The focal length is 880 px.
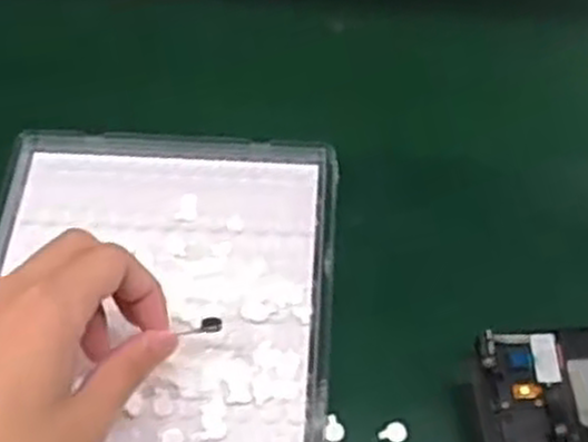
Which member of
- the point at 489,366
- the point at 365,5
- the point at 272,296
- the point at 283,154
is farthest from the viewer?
the point at 365,5

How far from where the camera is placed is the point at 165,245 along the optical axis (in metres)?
0.438

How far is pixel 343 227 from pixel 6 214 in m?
0.171

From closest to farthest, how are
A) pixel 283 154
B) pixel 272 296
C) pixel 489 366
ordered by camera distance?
1. pixel 489 366
2. pixel 272 296
3. pixel 283 154

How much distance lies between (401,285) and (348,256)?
0.031 m

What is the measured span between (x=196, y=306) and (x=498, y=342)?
141 mm

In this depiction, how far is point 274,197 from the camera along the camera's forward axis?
457 millimetres

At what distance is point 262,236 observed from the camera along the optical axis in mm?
443

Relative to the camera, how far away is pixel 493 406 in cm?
37.0

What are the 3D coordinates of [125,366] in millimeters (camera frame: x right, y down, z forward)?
(-66, 57, 343)

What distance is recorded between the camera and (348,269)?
442 millimetres

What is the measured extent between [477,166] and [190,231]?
0.560ft

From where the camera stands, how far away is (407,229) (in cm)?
46.7

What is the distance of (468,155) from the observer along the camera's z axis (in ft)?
1.668

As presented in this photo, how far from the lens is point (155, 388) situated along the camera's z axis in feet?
1.294

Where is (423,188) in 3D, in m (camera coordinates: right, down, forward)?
(0.072, -0.018, 0.487)

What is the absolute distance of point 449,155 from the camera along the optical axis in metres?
0.506

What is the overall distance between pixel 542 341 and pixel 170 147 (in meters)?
0.216

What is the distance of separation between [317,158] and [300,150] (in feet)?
0.034

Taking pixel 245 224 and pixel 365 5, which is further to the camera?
pixel 365 5

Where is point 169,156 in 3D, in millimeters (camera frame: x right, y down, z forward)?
(-66, -34, 470)

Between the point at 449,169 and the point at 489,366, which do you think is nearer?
the point at 489,366

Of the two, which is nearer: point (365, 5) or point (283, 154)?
point (283, 154)
